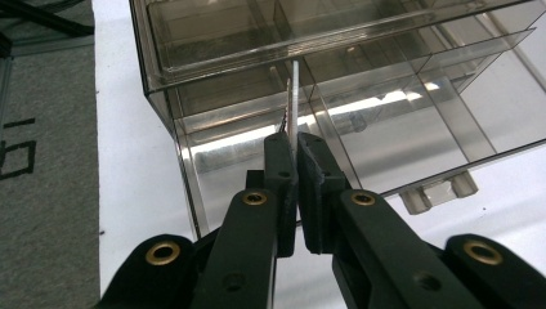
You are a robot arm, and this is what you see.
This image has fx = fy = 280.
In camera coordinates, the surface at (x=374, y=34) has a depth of 14 cm.
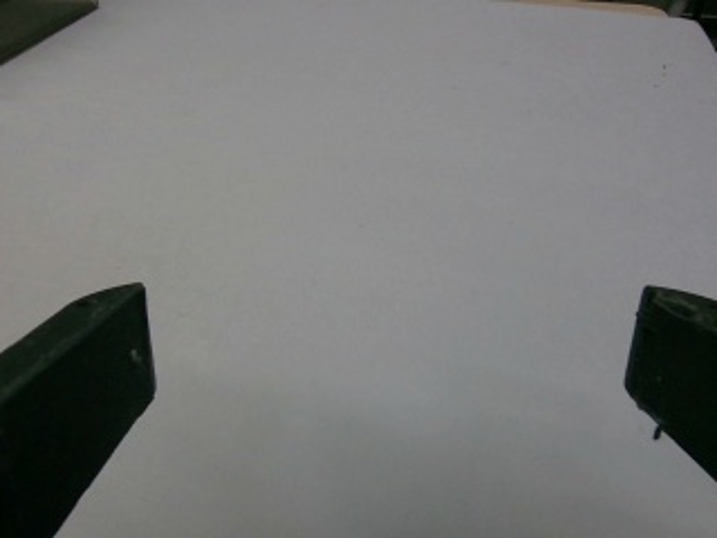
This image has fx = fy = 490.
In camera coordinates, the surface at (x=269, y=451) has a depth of 15 cm.
